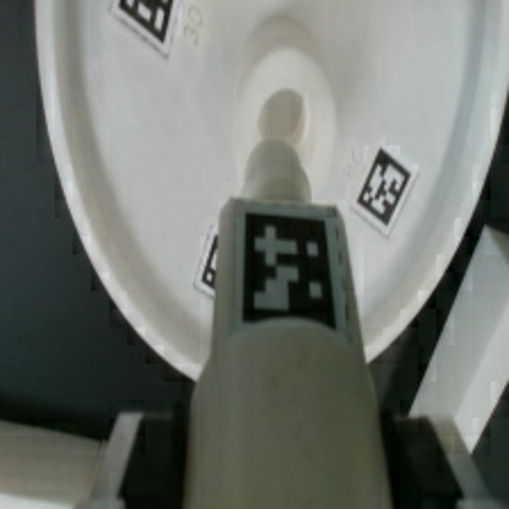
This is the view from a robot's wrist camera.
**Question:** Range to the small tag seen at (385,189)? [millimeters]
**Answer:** 191 mm

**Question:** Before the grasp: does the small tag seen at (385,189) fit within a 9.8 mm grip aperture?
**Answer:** no

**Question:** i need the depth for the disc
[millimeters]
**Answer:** 172 mm

